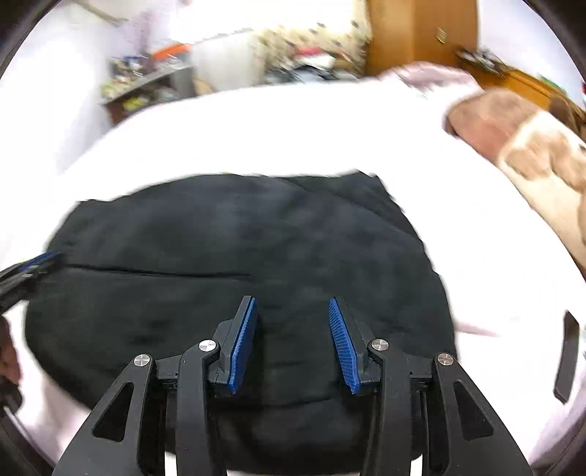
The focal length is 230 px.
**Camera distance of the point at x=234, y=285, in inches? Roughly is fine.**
6 in

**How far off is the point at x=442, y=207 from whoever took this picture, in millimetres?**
297 mm

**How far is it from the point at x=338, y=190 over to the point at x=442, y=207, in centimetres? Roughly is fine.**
21 cm

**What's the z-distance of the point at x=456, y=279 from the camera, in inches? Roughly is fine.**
9 in

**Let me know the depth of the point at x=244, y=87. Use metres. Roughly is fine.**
1.56 m

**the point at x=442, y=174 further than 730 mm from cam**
no

